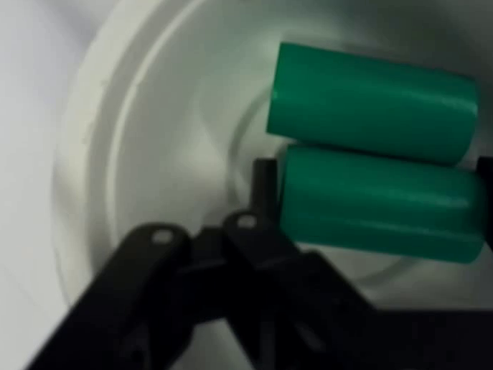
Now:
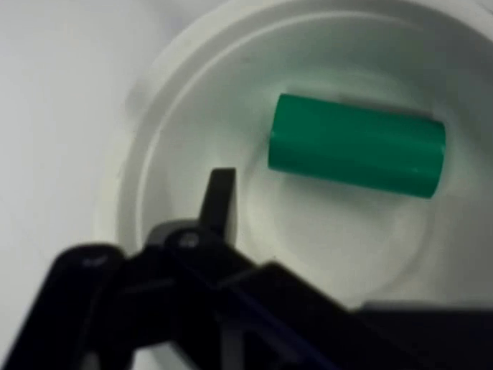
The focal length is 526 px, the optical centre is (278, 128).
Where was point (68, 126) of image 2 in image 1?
[15, 88]
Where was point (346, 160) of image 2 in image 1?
[360, 122]
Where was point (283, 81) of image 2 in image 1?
[281, 27]
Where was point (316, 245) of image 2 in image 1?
hidden
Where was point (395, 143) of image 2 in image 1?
[418, 101]
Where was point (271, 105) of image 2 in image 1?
[270, 57]
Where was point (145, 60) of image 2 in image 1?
[109, 7]
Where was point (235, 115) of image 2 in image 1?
[224, 70]
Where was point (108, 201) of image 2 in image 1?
[71, 175]
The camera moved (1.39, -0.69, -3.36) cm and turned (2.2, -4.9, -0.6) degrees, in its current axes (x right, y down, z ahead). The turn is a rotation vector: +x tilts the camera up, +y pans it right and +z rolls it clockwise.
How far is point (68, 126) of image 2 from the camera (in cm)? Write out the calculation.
Same point in image 1: (15, 88)
Lens distortion: small
With the camera's turn undone = (15, 88) rotated by (-2.2, 4.9, 0.6) degrees = (70, 107)
Shift in y = 107 − 126 = -19 px
Pixels from centre = 107 − 128 = -21 px
Depth = (focal length × move down − pixels from centre × move ahead) ÷ shift = (526 × (-0.69) − (-21) × (-3.36)) ÷ (-19) = (-362.94 − 70.56) ÷ (-19) = -433.5 ÷ (-19) = 22.8 cm
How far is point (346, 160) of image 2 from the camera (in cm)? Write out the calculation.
Same point in image 1: (360, 122)
Lens distortion: small
With the camera's turn undone = (360, 122) rotated by (-2.2, 4.9, 0.6) degrees = (407, 143)
Shift in x = 407 − 346 = 61 px
Pixels from centre = 407 − 278 = 129 px
Depth = (focal length × move right − pixels from centre × move ahead) ÷ shift = (526 × 1.39 − 129 × (-3.36)) ÷ 61 = (731.14 − (-433.44)) ÷ 61 = 1164.58 ÷ 61 = 19.1 cm
